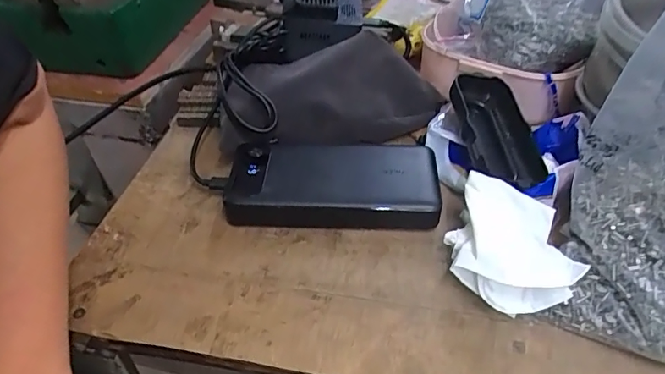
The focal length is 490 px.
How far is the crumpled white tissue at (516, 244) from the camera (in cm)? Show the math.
Edge pixels: (464, 198), (589, 267)
Real size ≈ 9.2 cm
Apparent size = √((589 − 464)² + (267 − 198)²) = 143 px
Distance = focal length × real size ÷ apparent size = 490 × 9.2 ÷ 143 = 31.5 cm
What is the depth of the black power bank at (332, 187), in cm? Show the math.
Edge pixels: (225, 185), (440, 188)
Real size ≈ 16.4 cm
Apparent size = √((440 − 225)² + (188 − 185)²) = 215 px
Distance = focal length × real size ÷ apparent size = 490 × 16.4 ÷ 215 = 37.4 cm
